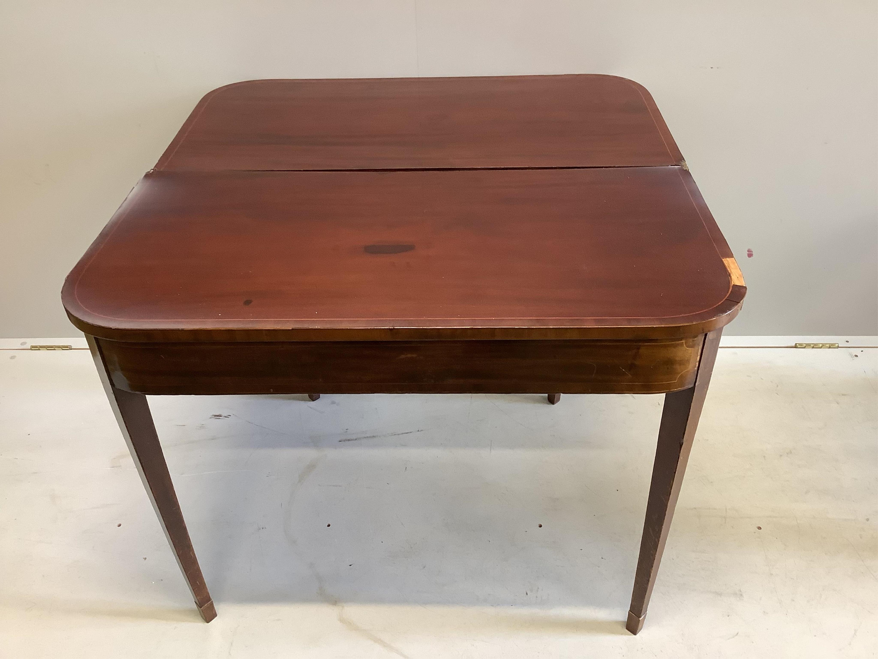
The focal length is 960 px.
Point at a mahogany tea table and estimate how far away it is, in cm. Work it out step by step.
Position in the image: (410, 260)
Edges: (73, 271), (731, 255)
Span in pixels = √((731 − 73)² + (271 − 255)²) = 658 px
Actual span ≈ 91.2 cm
Distance = focal length × actual span / span in pixels = 960 × 91.2 / 658 = 133.1 cm
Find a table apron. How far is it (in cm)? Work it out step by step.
Position in the image: (404, 367)
Edges: (110, 367), (698, 358)
Span in pixels = √((698 − 110)² + (367 − 358)²) = 588 px
Actual span ≈ 76.9 cm
Distance = focal length × actual span / span in pixels = 960 × 76.9 / 588 = 125.6 cm
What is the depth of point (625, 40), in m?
1.812
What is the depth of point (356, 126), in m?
1.648
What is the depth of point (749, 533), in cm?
175.1
